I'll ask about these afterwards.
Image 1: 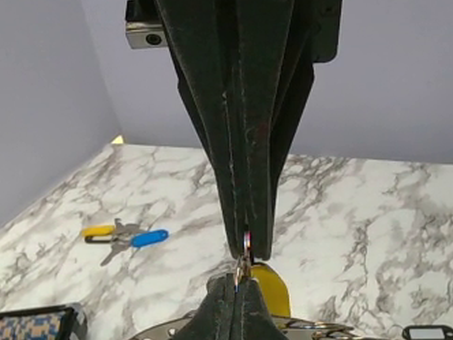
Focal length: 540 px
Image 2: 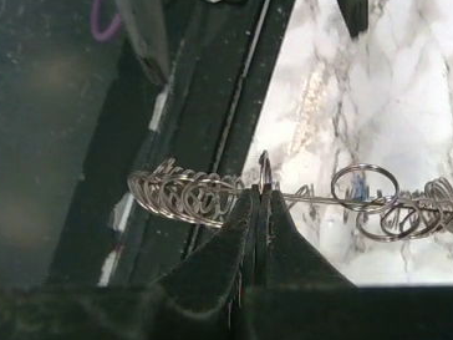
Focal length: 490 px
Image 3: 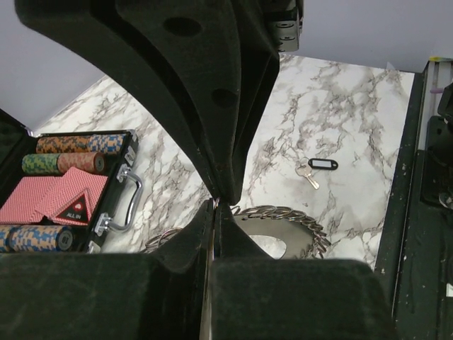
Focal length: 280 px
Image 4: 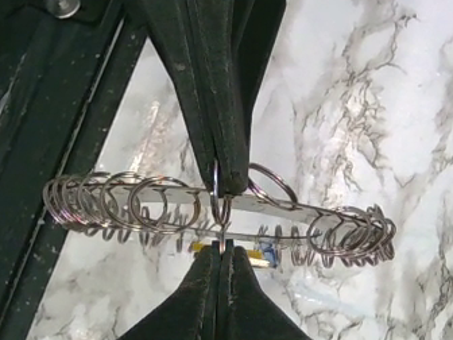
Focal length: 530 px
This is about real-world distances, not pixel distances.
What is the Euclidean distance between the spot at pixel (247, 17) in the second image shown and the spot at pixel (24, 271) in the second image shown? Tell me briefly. Just about 31.8 cm.
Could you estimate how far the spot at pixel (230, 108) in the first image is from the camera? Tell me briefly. Looks like 15.4 cm.
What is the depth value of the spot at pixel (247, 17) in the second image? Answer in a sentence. I'd estimate 44.9 cm.
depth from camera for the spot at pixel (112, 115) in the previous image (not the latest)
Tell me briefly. Looks like 61.7 cm.
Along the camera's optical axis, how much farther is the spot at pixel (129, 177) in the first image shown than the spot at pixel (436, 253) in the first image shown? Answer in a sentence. The spot at pixel (129, 177) in the first image shown sits 29.3 cm further back.
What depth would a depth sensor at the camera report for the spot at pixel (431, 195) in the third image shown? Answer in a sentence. The depth is 40.0 cm.
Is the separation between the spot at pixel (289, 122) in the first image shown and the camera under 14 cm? nope
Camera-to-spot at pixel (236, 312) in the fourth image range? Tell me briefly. 9.6 cm from the camera.
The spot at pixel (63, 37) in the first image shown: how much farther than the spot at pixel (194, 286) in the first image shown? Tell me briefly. Estimated 29.6 cm.
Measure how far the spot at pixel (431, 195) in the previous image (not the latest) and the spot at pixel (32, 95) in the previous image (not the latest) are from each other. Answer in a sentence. They're about 77.7 cm apart.
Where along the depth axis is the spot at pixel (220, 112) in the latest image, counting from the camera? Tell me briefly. Roughly 14.4 cm from the viewpoint.
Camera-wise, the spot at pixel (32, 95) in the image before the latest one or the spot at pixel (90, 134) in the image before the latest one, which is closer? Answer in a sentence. It looks like the spot at pixel (90, 134) in the image before the latest one is nearer.
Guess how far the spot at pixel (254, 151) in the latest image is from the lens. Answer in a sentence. I'd say 44.9 cm.
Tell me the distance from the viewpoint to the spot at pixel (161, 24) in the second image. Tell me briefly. Approximately 13.6 cm.
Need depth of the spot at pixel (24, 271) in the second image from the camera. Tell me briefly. Depth: 49.1 cm.
